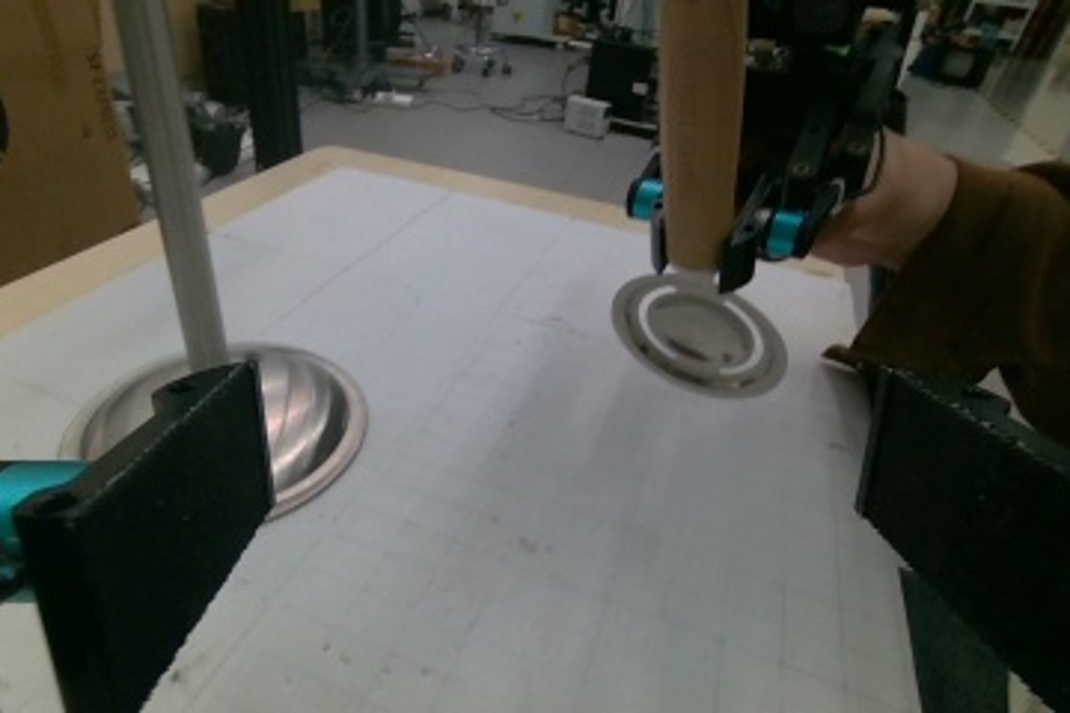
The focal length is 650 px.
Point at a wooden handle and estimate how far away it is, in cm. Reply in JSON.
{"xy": [702, 31], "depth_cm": 16.6}
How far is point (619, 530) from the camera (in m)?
0.307
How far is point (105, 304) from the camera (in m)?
0.426
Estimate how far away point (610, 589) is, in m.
0.279
